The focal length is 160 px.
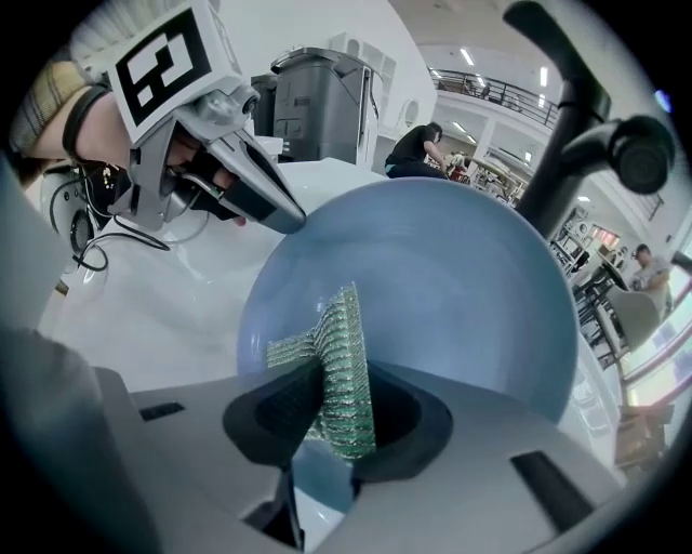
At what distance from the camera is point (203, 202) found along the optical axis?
0.12m

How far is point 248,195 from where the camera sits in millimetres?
100

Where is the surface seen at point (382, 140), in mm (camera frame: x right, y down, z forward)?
(563, -1945, 1842)

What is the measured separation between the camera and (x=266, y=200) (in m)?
0.11

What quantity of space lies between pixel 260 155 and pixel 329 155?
0.99 metres

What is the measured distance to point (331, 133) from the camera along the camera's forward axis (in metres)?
0.77

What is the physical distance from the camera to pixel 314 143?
79.0 cm

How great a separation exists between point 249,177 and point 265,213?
0.03 meters

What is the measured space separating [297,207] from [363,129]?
3.906 ft

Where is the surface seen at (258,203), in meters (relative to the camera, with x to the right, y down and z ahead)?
(-0.063, -0.057, 0.109)

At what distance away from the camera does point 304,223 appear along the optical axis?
0.494 ft

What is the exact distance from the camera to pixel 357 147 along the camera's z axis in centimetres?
93.7

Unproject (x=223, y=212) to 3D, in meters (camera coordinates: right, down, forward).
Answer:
(-0.124, -0.069, 0.141)

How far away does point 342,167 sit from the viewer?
26.6 centimetres

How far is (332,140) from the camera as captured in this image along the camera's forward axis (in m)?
0.80
